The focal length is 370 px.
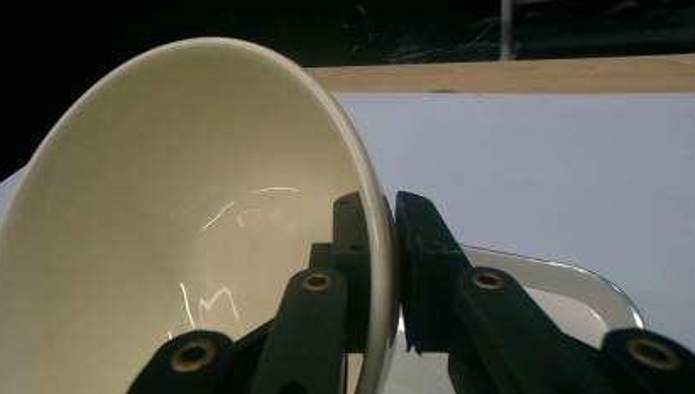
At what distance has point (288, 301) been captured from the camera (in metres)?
0.064

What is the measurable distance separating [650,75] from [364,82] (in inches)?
11.60

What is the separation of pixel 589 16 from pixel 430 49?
73.4cm

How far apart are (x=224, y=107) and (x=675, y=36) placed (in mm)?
1951

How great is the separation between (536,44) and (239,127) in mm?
1865

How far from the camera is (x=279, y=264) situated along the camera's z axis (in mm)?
163

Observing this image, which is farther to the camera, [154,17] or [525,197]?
[154,17]

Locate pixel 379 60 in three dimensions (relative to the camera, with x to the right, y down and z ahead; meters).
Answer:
(0.169, -0.716, 1.923)

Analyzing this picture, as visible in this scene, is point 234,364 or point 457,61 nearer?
point 234,364

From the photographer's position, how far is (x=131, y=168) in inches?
6.61

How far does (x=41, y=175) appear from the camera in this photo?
149mm

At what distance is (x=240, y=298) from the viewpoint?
0.164 meters

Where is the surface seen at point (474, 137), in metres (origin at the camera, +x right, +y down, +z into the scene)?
(0.108, -0.050, 0.311)

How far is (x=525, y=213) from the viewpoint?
0.798ft

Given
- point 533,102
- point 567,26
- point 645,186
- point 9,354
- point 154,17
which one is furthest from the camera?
point 567,26

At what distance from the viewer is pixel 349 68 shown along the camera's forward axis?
516 mm

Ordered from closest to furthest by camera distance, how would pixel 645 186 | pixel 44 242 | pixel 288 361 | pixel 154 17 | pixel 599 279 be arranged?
pixel 288 361, pixel 44 242, pixel 599 279, pixel 645 186, pixel 154 17

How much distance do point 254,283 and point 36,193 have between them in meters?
0.096

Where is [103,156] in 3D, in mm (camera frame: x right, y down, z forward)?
(-108, -18, 162)

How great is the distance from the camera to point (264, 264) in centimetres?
16.5

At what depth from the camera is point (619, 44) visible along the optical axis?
4.905 feet

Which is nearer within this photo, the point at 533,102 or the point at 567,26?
the point at 533,102

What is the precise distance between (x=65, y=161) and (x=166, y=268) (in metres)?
0.063
